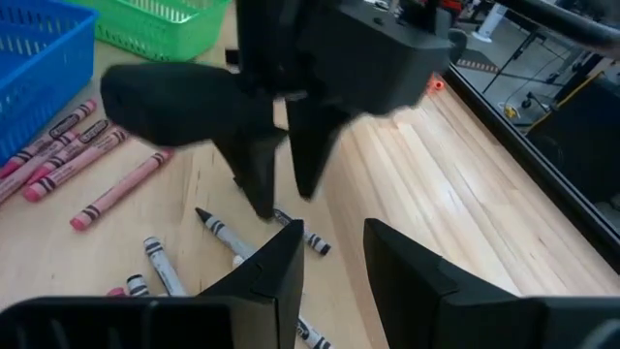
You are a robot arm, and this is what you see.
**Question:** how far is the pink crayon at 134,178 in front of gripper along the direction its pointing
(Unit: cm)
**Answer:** 11

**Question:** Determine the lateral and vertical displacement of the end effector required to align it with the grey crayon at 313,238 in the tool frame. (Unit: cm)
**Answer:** 1 to the left, then 6 down

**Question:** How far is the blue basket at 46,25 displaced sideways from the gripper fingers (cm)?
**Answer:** 23 to the left

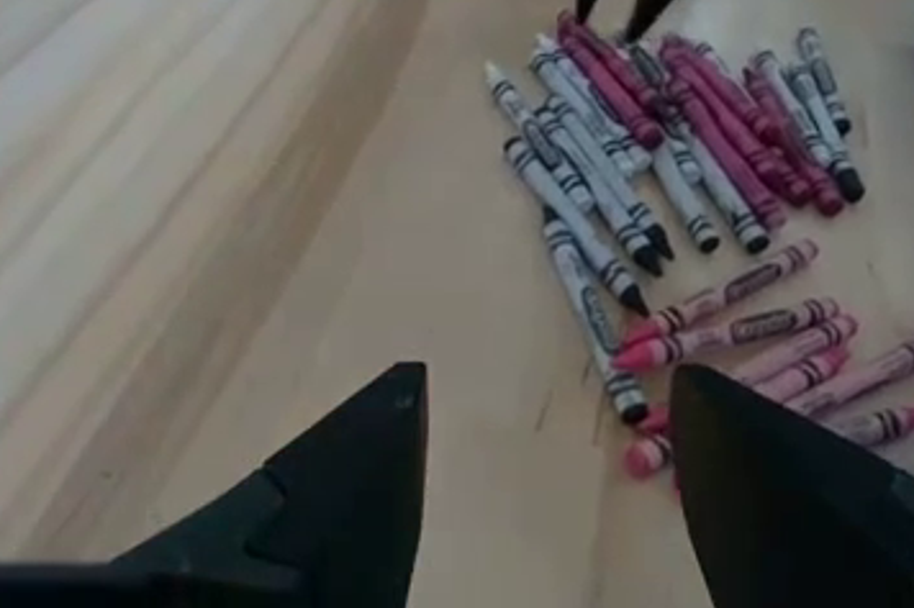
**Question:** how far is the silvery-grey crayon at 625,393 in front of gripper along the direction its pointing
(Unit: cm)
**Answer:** 13

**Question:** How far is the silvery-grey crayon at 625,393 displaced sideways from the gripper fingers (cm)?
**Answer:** 3 to the right

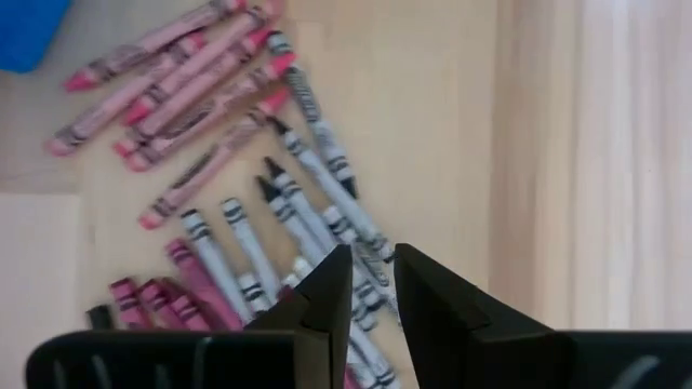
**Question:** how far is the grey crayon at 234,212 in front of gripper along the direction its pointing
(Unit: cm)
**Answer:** 6

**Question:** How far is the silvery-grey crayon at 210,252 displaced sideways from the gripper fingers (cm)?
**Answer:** 7 to the left

